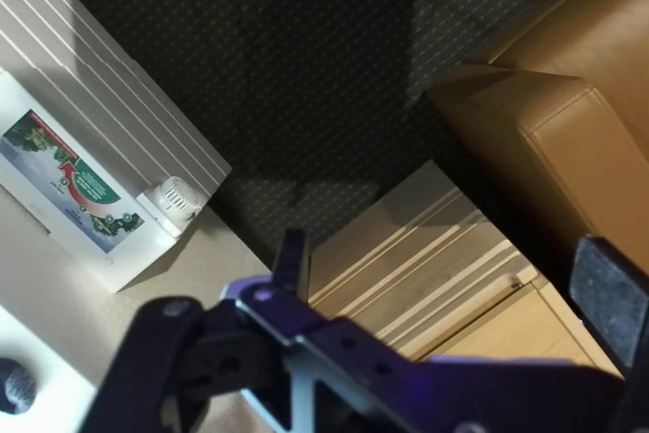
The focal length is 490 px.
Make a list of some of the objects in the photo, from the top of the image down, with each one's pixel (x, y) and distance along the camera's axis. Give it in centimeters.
white radiator thermostat knob: [174, 197]; 71.5 cm
wooden cabinet: [422, 270]; 80.7 cm

